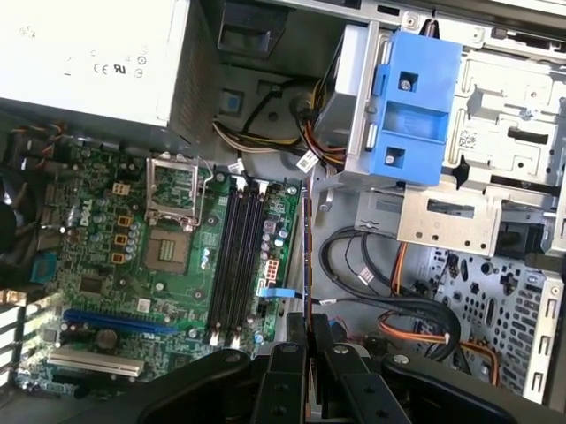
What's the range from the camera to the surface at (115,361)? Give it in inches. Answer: 13 in
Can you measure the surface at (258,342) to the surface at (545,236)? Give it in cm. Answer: 25 cm
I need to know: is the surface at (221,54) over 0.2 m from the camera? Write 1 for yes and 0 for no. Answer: 1
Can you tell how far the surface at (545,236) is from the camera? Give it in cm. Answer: 21 cm
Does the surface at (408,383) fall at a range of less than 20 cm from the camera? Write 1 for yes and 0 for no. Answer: 1
